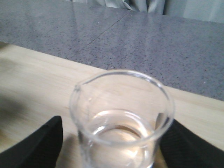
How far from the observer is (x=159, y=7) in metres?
0.449

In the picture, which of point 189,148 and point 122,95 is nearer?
point 189,148

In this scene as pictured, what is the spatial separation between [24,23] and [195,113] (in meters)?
0.383

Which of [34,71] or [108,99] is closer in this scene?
[108,99]

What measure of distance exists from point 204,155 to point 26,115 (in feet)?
0.450

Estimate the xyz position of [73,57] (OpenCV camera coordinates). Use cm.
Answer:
(-6.2, -3.6, 26.9)

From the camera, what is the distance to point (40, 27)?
0.365 metres

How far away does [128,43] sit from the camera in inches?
12.39

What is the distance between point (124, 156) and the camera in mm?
90

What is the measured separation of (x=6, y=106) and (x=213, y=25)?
1.432ft

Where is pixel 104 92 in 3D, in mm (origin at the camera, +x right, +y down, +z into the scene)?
(-5, 8, 111)

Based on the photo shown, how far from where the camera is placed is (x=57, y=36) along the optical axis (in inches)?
12.90

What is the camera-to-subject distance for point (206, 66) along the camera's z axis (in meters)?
0.256

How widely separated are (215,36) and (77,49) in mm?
275

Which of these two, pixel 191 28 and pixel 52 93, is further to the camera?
pixel 191 28

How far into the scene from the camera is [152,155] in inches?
4.63

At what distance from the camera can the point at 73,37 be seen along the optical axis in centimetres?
32.7

